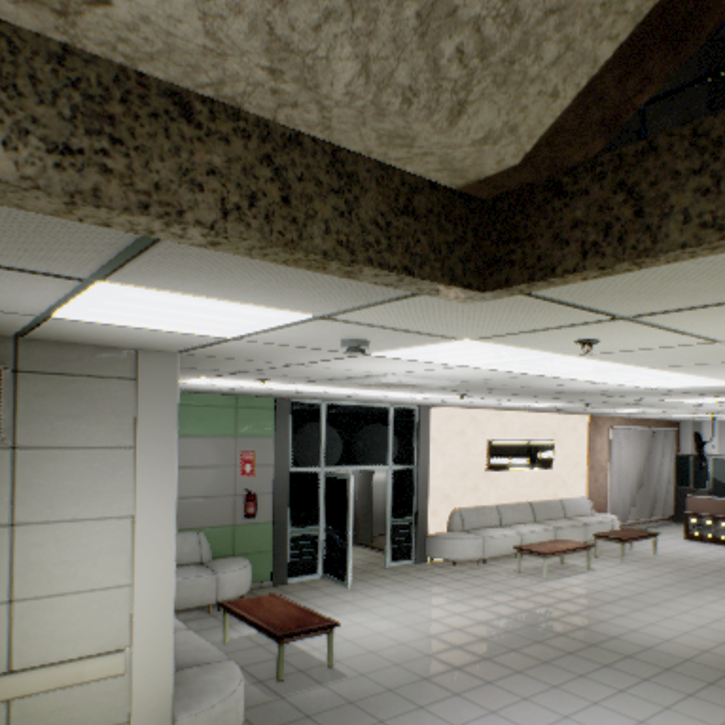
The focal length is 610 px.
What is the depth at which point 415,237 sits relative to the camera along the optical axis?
1828 mm

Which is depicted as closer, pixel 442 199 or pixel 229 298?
pixel 442 199

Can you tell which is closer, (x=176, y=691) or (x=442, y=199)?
(x=442, y=199)

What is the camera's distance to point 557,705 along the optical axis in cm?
567

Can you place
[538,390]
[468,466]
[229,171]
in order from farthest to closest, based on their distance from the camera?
[468,466]
[538,390]
[229,171]

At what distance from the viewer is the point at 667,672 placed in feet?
21.2

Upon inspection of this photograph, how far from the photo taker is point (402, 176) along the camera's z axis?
1.81 meters

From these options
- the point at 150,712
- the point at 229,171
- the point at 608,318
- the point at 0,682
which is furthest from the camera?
the point at 150,712

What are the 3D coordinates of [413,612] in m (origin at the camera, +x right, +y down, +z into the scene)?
(0.79, 3.82, 8.79)

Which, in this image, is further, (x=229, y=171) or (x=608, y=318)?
(x=608, y=318)

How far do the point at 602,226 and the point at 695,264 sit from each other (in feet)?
1.49

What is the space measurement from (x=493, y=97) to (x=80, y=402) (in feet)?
11.7

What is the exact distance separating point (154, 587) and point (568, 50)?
417cm

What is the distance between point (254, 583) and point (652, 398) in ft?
23.0

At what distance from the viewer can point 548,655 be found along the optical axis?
7011 mm

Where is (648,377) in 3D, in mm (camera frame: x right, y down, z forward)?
(2629, 157, 5424)

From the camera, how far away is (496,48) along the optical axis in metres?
1.44

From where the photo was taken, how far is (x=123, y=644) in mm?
4169

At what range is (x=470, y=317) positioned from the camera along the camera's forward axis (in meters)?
2.84

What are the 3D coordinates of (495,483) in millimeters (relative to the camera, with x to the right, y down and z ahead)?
(3114, 2868, 13724)

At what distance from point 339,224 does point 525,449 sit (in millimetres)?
13548

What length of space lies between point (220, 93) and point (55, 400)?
10.7 feet

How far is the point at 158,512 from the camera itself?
4374 mm
